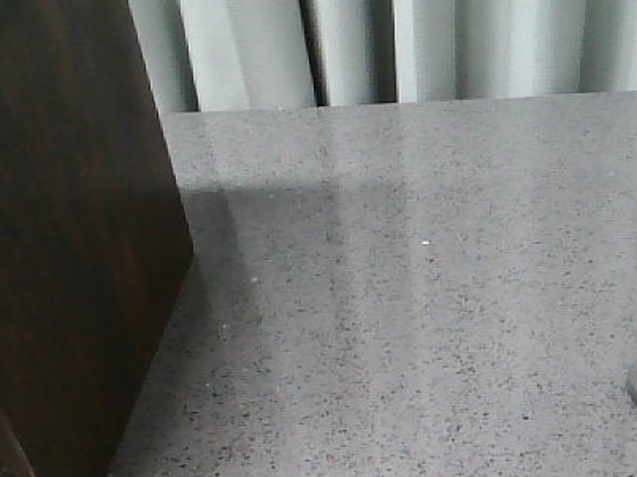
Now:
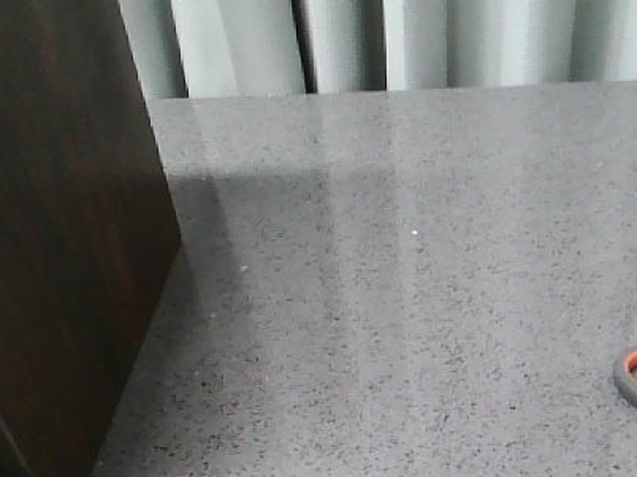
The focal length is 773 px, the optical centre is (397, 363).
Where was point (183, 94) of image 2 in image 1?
[194, 108]
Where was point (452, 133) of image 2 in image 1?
[462, 145]
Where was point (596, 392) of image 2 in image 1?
[610, 401]
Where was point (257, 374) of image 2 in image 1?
[268, 385]
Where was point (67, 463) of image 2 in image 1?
[79, 475]
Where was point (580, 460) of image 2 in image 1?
[595, 470]
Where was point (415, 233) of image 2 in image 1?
[426, 243]
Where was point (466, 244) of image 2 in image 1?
[477, 254]
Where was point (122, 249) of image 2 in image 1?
[134, 262]
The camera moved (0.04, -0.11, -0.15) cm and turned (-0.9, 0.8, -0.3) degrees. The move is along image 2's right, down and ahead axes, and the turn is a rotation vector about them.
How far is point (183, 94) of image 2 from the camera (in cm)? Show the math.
Same point in image 1: (194, 108)
Lens distortion: small
Corrected for the turn = (194, 108) rotated by (0.9, -0.8, 0.3) degrees = (183, 92)
Shift in y = 92 − 94 = -2 px, too small to triangulate
Depth ≈ 74.6 cm
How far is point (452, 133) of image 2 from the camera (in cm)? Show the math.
Same point in image 1: (462, 145)
Lens distortion: small
Corrected for the turn = (462, 145) rotated by (0.9, -0.8, 0.3) degrees = (453, 132)
Shift in x = 453 − 452 = 1 px, too small to triangulate
Depth ≈ 64.4 cm
